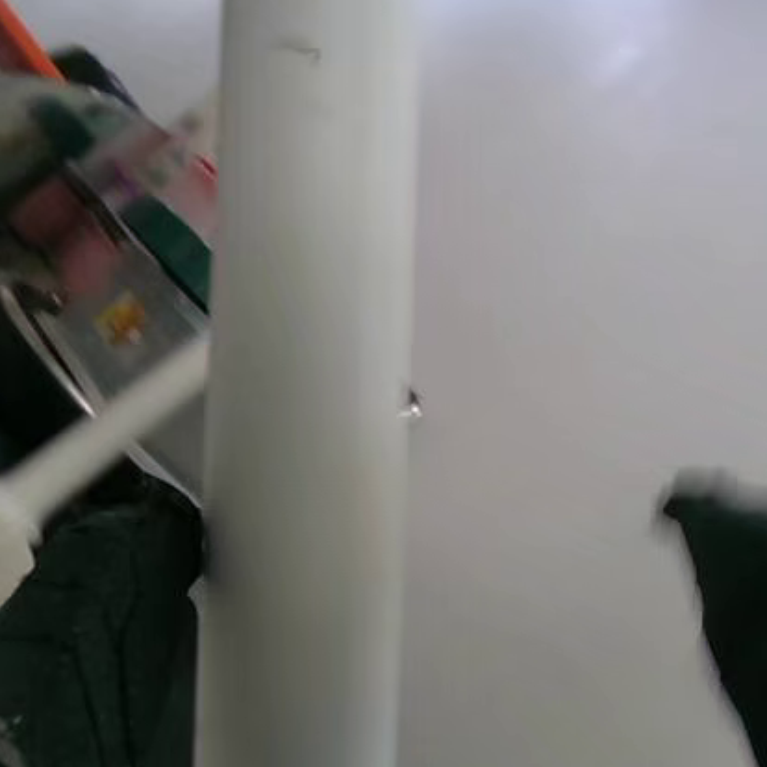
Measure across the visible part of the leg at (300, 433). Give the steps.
Real size ≈ 2.7 cm
Edges: (207, 430), (406, 437)
Apparent size = sqrt((406 - 207)^2 + (437 - 430)^2) = 199 px
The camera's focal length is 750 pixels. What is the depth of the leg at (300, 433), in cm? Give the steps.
Distance = focal length * real size / apparent size = 750 * 2.7 / 199 = 10.2 cm
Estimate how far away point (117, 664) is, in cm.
7.2
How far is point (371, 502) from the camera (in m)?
0.097
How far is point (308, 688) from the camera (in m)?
0.096
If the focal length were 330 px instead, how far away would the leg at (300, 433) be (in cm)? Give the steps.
Distance = focal length * real size / apparent size = 330 * 2.7 / 199 = 4.5 cm
